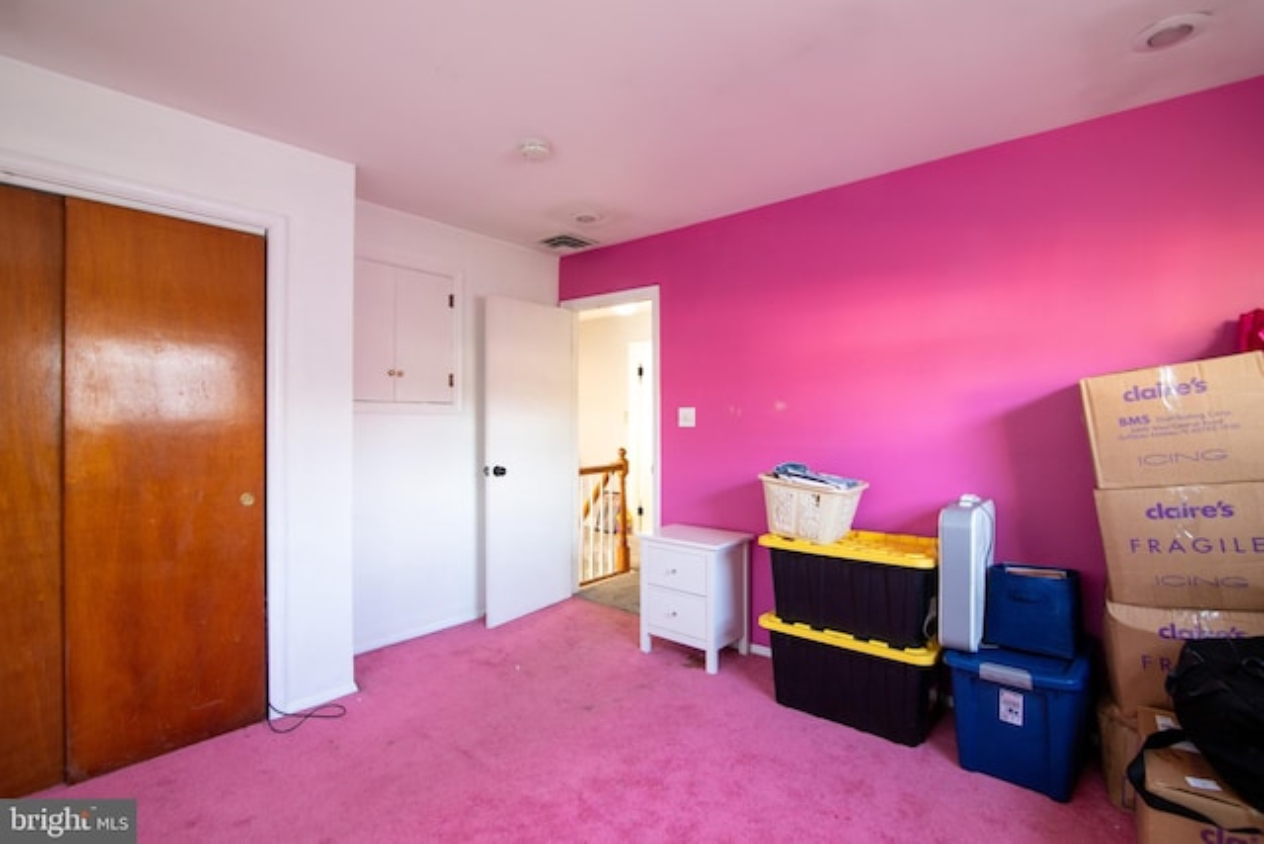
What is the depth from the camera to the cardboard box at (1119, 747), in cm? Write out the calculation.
Opposite edges: (1114, 700), (1123, 810)
Physical size across the view ≈ 36.5 cm
Size in pixels = √((1123 - 1114)² + (810 - 700)²) = 110 px
Focal length ≈ 570 px
Depth = focal length × physical size / size in pixels = 570 × 36.5 / 110 = 189.1 cm
